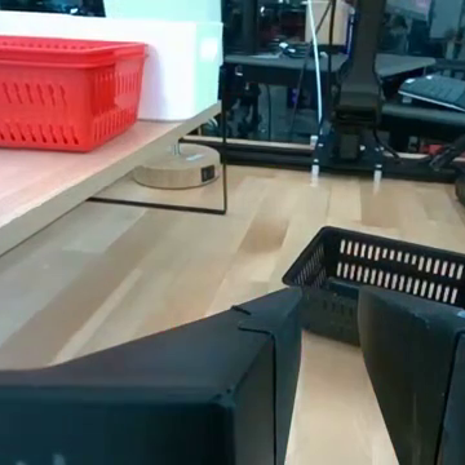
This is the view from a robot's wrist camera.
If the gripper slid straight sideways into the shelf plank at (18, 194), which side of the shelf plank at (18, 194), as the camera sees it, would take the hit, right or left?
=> right
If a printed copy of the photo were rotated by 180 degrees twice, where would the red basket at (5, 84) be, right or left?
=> left
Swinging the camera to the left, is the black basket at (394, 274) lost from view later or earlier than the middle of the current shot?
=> earlier
